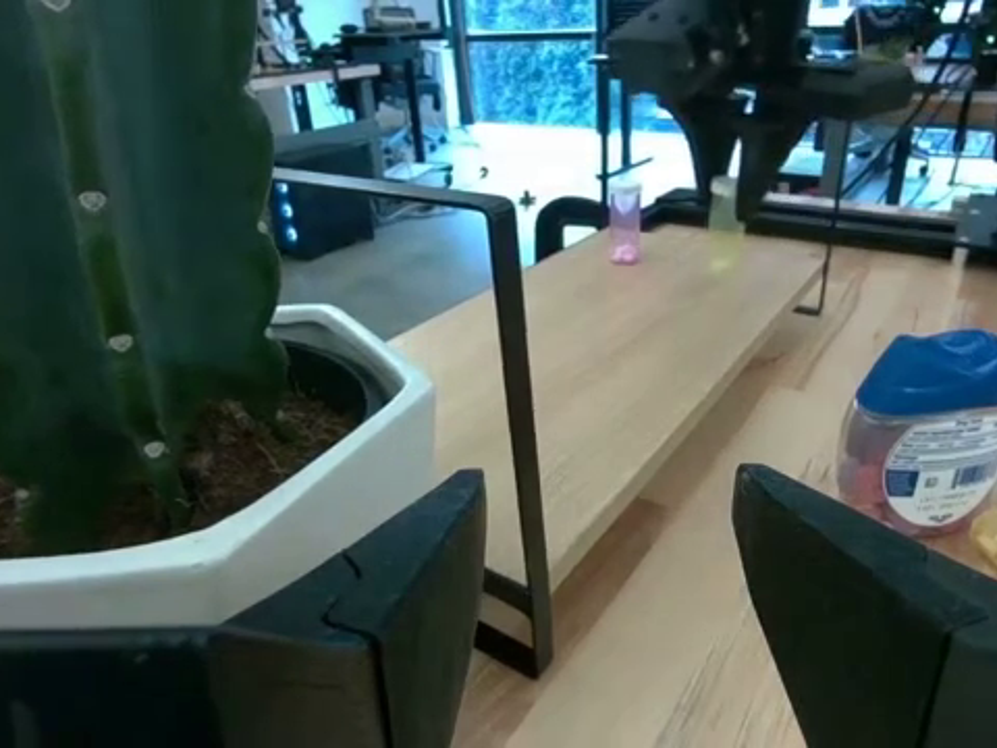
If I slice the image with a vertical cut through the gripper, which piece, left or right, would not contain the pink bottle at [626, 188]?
Left
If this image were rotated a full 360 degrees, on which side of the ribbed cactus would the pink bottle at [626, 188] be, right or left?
Right
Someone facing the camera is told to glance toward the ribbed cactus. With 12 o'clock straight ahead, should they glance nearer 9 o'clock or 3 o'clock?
3 o'clock
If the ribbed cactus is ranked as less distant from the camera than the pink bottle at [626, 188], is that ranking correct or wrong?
Correct
